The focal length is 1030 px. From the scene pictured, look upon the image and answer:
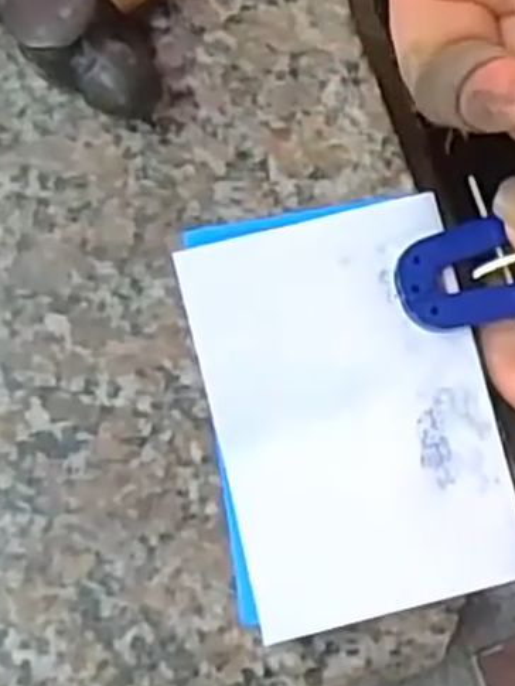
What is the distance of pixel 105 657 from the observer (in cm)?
23.8

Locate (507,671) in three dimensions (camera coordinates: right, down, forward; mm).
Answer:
(61, 80, 254)

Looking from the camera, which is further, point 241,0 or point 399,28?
point 241,0

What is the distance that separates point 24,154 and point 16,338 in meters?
0.05

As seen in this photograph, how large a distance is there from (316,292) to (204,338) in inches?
1.14

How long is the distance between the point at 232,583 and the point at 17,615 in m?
0.05

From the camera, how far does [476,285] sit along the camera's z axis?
9.58 inches

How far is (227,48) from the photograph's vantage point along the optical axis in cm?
26.1

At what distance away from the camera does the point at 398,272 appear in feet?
0.80

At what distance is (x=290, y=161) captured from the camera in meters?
0.26

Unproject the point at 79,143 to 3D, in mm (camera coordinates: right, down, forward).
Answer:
(-44, -50, 259)

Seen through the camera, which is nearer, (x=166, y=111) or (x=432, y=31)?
(x=432, y=31)

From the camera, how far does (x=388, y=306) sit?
24.7cm

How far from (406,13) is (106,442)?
0.12 meters

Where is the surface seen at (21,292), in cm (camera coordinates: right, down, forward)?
(-5.7, -1.3, 25.3)

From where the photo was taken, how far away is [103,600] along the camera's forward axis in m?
0.24

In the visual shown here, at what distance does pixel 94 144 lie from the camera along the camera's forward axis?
25.8cm

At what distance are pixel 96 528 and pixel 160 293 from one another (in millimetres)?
57

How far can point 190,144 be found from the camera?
10.14 inches

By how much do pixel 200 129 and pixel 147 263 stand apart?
3.7 centimetres
